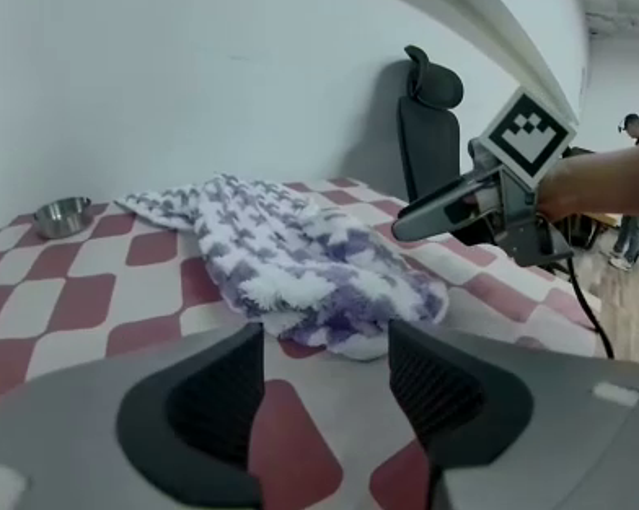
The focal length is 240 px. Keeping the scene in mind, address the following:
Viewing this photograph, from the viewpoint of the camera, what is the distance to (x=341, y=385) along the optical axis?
17.2 cm

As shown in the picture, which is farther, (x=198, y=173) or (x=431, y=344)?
(x=198, y=173)

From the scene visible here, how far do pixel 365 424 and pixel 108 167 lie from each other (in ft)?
1.833

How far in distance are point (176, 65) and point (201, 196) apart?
28.9 centimetres

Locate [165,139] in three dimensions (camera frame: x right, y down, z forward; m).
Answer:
(-0.309, -0.215, 0.405)

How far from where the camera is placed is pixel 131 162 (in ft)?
1.290

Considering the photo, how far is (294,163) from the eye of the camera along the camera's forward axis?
1.912 ft

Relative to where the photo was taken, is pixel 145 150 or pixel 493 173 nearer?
pixel 493 173

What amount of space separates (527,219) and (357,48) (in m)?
0.596

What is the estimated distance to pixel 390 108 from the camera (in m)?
0.635

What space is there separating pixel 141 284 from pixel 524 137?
0.391 m

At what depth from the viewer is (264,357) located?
188 millimetres

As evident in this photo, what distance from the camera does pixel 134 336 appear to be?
7.29 inches

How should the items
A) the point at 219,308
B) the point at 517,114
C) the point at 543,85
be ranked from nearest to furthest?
the point at 517,114 → the point at 219,308 → the point at 543,85

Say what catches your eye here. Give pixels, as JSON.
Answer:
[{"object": "towel", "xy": [297, 259]}]

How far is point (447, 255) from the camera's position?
32.8 centimetres

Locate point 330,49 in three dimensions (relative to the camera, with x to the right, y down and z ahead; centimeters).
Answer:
(2.1, -48.7, 45.7)

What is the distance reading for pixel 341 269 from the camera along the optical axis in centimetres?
19.8
